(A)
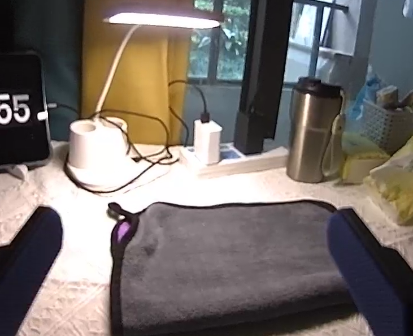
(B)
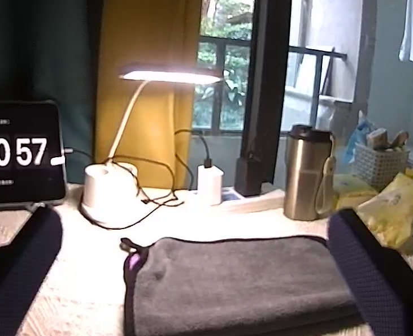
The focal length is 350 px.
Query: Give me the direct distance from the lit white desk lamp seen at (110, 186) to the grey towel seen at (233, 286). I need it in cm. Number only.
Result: 26.4
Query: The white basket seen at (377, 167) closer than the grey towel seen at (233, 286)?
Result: no
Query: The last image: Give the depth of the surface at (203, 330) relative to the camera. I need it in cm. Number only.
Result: 31.4
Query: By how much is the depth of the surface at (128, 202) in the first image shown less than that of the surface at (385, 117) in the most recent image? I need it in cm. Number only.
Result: 196.9
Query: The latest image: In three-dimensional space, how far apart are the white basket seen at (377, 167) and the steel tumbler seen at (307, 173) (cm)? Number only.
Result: 18.7
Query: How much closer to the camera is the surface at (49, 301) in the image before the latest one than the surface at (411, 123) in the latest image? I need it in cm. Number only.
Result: 218.2
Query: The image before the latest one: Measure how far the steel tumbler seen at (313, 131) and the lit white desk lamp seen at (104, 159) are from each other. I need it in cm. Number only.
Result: 32.2
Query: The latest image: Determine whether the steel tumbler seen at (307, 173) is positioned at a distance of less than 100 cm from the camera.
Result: yes
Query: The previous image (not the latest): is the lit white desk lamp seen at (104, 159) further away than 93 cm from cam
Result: no
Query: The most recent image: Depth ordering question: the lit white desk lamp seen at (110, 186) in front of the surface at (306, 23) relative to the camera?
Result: yes
